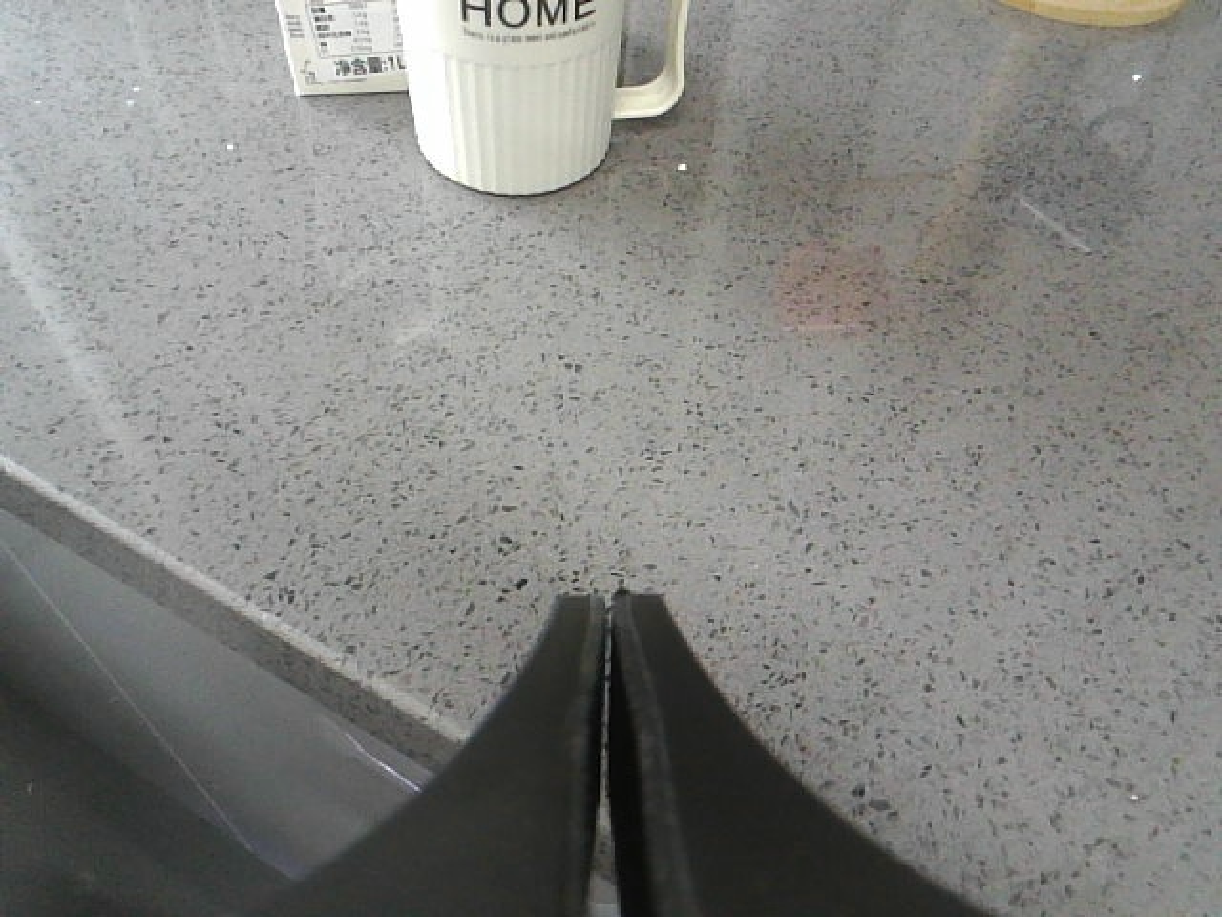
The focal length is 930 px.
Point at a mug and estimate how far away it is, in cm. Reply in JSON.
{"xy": [520, 86], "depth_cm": 29.5}
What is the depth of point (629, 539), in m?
0.248
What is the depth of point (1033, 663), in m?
0.232
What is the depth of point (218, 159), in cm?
33.0
